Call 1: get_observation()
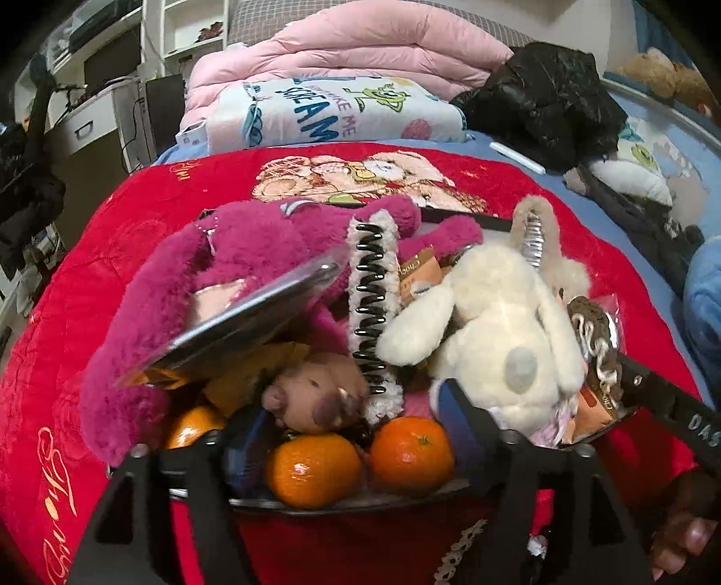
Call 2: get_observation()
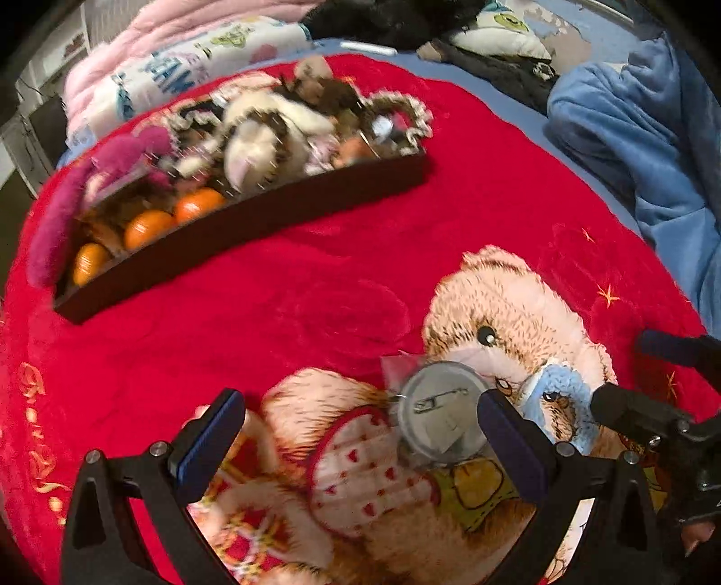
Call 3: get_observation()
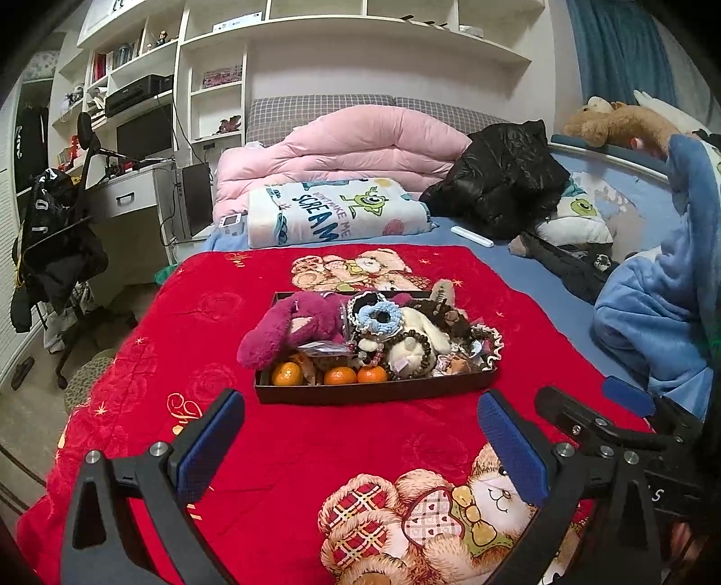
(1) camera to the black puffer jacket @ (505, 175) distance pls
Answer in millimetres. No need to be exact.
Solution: 837
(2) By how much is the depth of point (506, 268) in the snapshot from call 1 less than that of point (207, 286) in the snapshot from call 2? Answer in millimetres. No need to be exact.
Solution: 33
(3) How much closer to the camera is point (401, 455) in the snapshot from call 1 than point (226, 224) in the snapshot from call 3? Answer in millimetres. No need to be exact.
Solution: 716
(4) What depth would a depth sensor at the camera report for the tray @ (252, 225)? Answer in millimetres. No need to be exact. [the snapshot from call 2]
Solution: 165
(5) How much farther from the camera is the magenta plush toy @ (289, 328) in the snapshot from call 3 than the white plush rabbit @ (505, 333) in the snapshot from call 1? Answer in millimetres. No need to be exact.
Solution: 234
